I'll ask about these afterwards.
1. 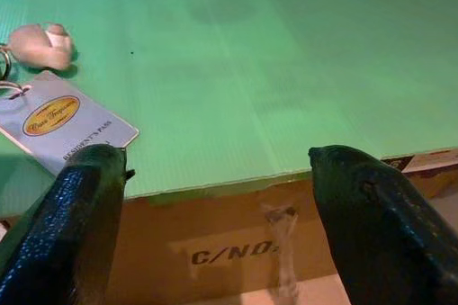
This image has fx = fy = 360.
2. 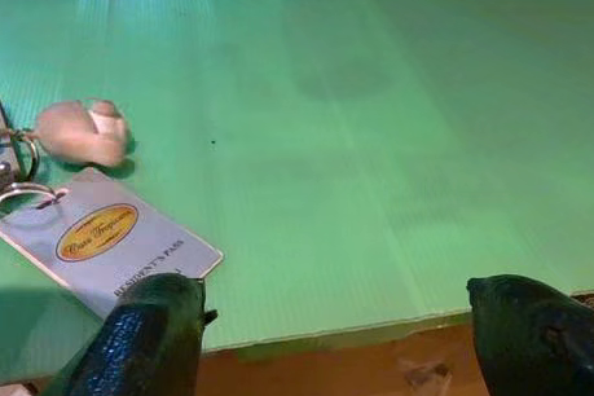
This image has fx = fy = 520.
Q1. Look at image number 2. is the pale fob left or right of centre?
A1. Left.

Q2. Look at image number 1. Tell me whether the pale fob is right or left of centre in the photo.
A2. Left.

